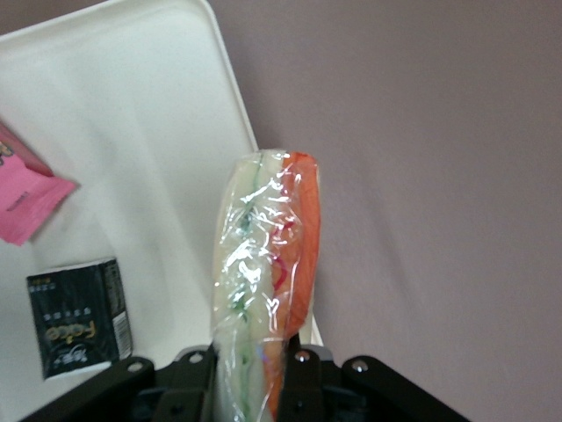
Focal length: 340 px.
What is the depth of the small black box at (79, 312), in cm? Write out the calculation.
Actual span ≈ 7.0 cm
Opposite edges: (71, 265), (89, 368)
Apparent span = √((89 - 71)² + (368 - 265)²) = 105 px
Depth = focal length · actual span / apparent span = 340 · 7.0 / 105 = 22.7 cm
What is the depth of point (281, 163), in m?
0.14
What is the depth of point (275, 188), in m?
0.14
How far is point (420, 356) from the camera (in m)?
0.26
